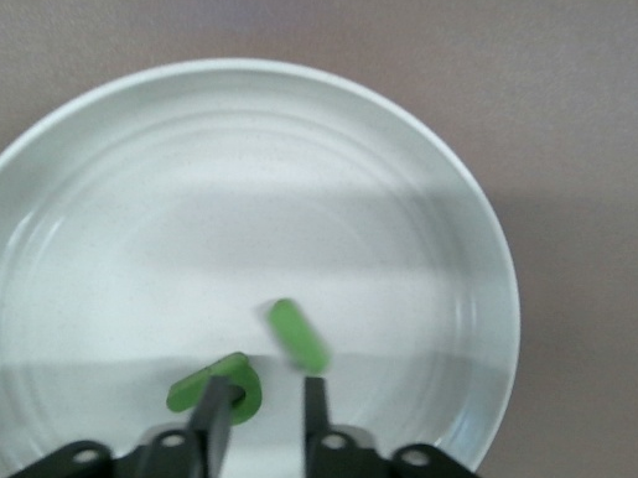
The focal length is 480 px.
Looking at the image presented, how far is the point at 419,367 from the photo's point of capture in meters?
0.20

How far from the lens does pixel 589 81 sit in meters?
0.19

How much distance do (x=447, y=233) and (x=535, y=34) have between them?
8.3 cm

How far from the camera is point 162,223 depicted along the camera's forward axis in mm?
167

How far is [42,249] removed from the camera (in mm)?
158

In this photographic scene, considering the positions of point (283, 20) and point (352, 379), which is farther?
point (352, 379)

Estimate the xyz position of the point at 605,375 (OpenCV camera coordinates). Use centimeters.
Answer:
(13.0, 6.2, 22.1)

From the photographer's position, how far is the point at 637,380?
225 millimetres

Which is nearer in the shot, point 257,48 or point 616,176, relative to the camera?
point 257,48

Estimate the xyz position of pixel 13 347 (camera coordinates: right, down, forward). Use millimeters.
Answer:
(-106, 37, 161)

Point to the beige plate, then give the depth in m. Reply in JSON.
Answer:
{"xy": [50, 182], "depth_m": 0.152}

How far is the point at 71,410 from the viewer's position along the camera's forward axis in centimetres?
17.3

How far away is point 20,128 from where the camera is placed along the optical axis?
157 millimetres

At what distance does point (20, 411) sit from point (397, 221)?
0.15 metres

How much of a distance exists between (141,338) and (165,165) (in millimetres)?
64

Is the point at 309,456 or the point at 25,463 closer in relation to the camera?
the point at 309,456

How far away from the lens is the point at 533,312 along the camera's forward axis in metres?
0.21

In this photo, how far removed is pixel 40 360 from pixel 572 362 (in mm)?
218
